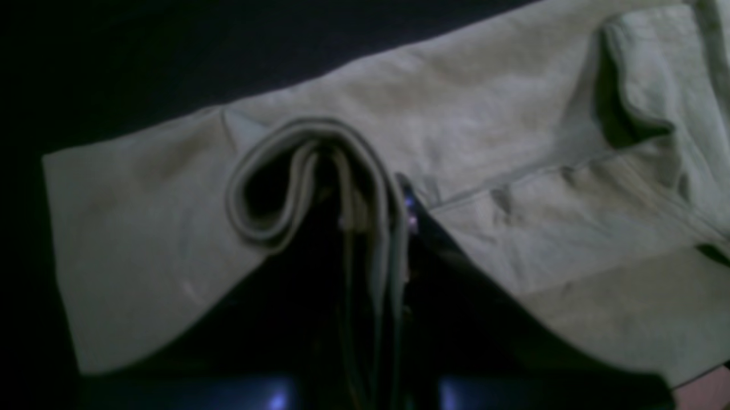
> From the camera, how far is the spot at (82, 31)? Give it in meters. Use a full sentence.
Along the camera's viewing axis, the spot at (82, 31) is 0.136m out.
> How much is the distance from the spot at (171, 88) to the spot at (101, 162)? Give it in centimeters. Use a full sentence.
The distance from the spot at (171, 88) to the spot at (101, 162) is 4.7cm.
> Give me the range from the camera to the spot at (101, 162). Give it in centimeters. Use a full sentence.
The spot at (101, 162) appears at a camera distance of 14.1cm.
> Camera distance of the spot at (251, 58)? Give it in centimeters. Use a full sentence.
The distance between the lens and the spot at (251, 58) is 13.7cm.
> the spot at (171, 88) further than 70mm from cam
yes
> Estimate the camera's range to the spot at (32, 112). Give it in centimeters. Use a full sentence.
The distance from the camera to the spot at (32, 112) is 14.0cm.
